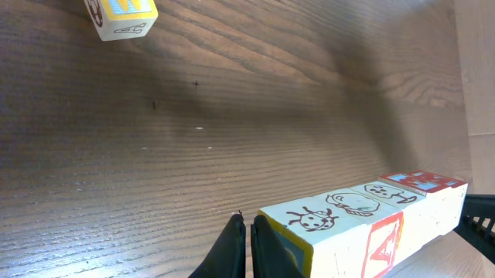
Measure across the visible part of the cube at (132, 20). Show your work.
True size ≈ 3.9 cm
Endpoints: (92, 20), (155, 20)
Apparent size = 155 - 92 = 63 px
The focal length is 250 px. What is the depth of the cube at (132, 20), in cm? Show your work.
Depth = focal length × true size / apparent size = 250 × 3.9 / 63 = 15.5 cm
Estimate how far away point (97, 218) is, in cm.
15.3
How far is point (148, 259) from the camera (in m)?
0.17
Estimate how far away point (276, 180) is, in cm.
24.6
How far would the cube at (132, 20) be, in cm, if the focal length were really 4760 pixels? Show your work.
Depth = focal length × true size / apparent size = 4760 × 3.9 / 63 = 294.7 cm
